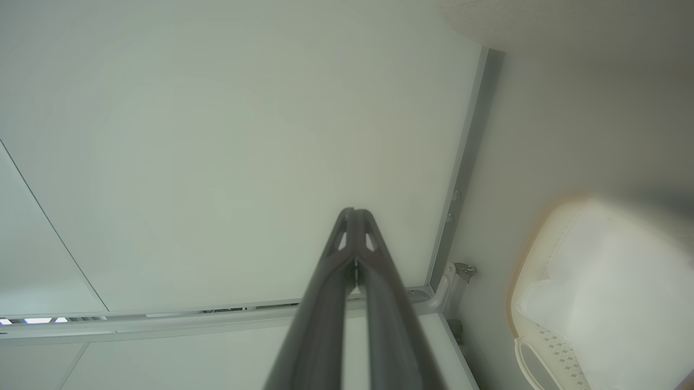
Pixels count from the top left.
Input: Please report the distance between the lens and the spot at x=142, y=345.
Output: 32.2 inches.
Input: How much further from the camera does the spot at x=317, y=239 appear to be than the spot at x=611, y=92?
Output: 17.5 inches.
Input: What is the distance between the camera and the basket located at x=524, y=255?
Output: 17.0 inches.
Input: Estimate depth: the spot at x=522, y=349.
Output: 19.2 inches.
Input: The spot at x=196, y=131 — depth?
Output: 25.9 inches.
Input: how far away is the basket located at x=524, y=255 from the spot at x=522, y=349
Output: 7.9 inches.
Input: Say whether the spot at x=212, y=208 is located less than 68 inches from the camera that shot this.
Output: Yes.
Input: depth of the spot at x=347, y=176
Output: 30.3 inches.
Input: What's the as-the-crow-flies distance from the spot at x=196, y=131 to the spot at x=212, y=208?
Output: 8.8 inches.
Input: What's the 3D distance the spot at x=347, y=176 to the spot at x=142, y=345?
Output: 33.2 inches.
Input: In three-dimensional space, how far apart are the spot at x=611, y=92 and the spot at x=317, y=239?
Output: 30.1 inches.
